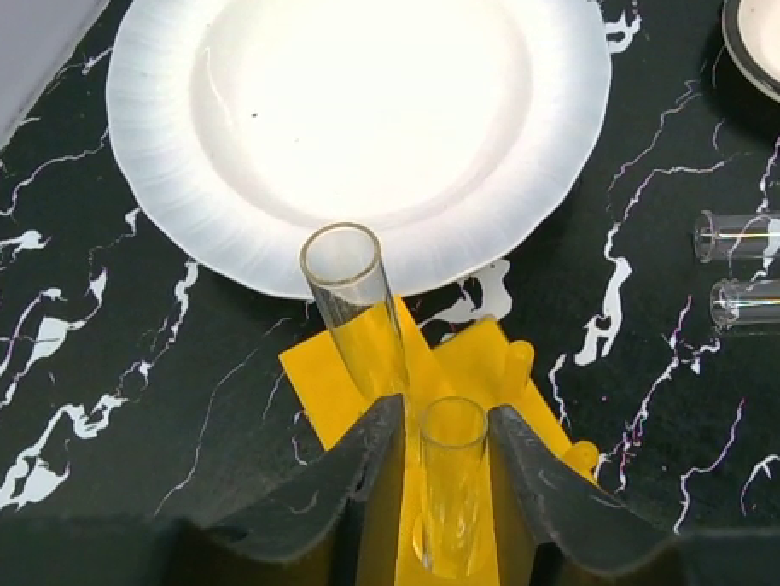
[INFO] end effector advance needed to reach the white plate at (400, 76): 206 mm
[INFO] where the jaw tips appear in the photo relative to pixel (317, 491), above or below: above
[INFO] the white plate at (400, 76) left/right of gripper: left
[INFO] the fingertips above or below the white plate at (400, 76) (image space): below
